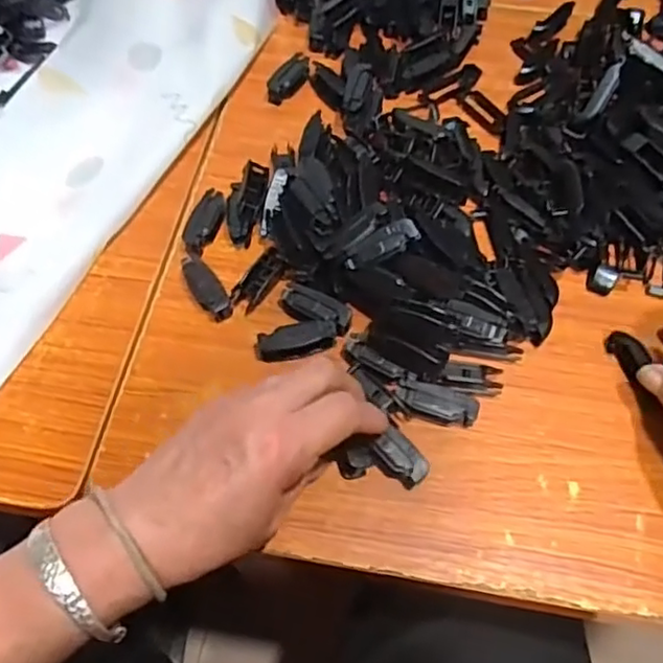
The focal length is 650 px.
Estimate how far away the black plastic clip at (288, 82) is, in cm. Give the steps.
Edge pixels: (309, 58), (267, 100)
Real span ≈ 4.8 cm
Span in the image = sqrt((309 - 267)^2 + (100 - 58)^2) = 59 px
Depth = focal length * real span / span in the image = 650 * 4.8 / 59 = 52.9 cm
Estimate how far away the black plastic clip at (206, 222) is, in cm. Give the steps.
Edge pixels: (220, 191), (188, 253)
Real span ≈ 4.9 cm
Span in the image = sqrt((220 - 188)^2 + (253 - 191)^2) = 70 px
Depth = focal length * real span / span in the image = 650 * 4.9 / 70 = 45.5 cm
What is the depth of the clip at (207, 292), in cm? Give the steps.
Edge pixels: (185, 256), (227, 319)
Real span ≈ 5.0 cm
Span in the image = sqrt((227 - 185)^2 + (319 - 256)^2) = 76 px
Depth = focal length * real span / span in the image = 650 * 5.0 / 76 = 42.8 cm
